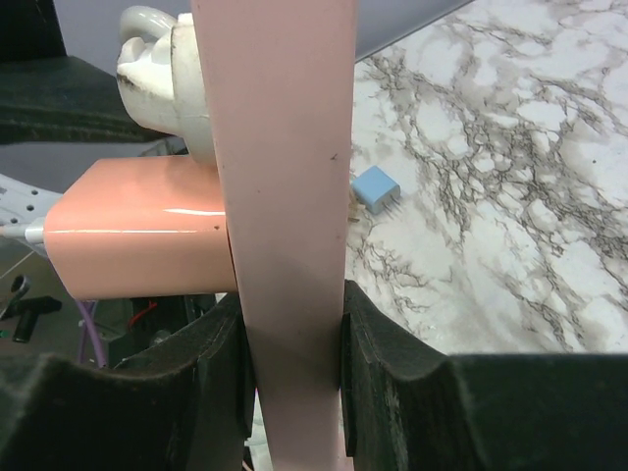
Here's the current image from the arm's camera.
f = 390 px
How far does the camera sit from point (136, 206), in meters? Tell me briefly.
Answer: Point (136, 206) sits about 0.088 metres away.
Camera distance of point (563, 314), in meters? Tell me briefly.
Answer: Estimated at 0.341 metres.
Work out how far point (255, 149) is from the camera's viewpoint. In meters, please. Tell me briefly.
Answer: Roughly 0.074 metres from the viewpoint.
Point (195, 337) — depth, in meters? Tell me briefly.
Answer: Point (195, 337) sits about 0.089 metres away.
